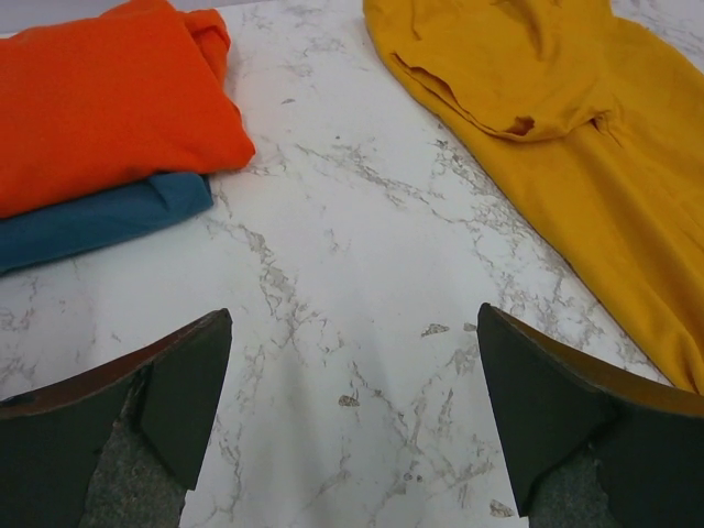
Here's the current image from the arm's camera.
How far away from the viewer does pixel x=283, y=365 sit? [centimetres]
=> 23.2
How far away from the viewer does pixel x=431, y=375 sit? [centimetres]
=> 22.8
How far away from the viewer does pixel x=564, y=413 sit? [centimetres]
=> 8.9
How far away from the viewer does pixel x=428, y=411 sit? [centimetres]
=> 21.8
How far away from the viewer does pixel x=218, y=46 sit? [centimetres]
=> 33.8
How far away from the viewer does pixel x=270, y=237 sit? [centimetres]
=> 27.9
